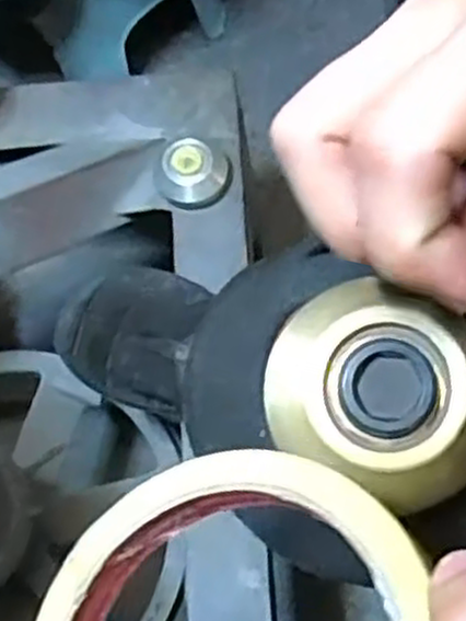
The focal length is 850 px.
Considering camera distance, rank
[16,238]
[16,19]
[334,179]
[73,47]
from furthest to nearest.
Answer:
[73,47] → [16,19] → [16,238] → [334,179]

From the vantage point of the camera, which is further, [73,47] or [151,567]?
[73,47]

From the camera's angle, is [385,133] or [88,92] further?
[88,92]

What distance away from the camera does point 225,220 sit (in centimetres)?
72.5

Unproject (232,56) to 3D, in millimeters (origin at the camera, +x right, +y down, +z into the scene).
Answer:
(1, -319, 1080)

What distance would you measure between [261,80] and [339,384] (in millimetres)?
929

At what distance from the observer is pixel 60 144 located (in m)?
0.747

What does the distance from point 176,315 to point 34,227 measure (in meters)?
0.132

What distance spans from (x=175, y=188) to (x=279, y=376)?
49.8 cm

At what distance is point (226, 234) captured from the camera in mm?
721

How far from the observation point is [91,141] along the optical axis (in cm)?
74.7

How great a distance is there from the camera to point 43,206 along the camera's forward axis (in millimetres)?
674

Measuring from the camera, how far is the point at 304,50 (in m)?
1.103

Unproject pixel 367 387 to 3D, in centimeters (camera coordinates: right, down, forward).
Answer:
(3.5, 2.0, 21.7)

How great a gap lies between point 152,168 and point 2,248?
0.468 feet

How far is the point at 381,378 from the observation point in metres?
0.217

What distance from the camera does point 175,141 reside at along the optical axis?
72.8 centimetres

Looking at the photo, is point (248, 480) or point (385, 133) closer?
point (385, 133)

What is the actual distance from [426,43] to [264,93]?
0.941 m

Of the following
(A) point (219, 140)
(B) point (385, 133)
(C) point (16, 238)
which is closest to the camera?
(B) point (385, 133)

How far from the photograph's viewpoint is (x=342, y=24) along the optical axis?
3.669 ft

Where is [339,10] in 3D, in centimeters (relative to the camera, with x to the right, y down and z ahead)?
(14.1, -39.3, 111.3)

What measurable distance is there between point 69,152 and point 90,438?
1.193 feet
